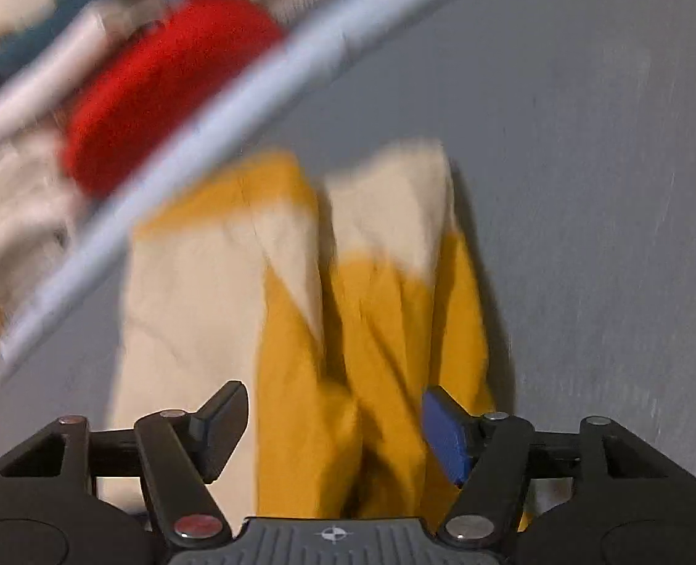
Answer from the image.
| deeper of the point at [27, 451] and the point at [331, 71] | the point at [331, 71] |
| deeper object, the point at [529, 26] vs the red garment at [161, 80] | the red garment at [161, 80] |
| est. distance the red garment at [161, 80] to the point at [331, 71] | 14.3 inches |
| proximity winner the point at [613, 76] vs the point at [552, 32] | the point at [613, 76] |
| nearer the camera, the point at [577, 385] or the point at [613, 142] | the point at [577, 385] |
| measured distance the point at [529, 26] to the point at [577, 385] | 18.2 inches |
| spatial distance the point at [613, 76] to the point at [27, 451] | 18.9 inches |
